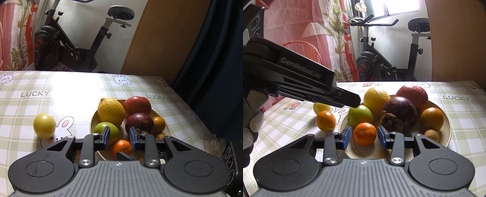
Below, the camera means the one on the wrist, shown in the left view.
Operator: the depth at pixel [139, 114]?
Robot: Approx. 8.7 inches
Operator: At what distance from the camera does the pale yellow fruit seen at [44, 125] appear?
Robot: Approx. 6.4 inches
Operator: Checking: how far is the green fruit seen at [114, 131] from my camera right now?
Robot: Approx. 7.7 inches
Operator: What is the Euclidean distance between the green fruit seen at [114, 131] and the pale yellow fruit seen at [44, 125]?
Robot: Approx. 4.9 inches
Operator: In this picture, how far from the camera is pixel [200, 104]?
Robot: Approx. 17.1 inches
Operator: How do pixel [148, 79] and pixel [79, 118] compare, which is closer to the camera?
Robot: Pixel [79, 118]
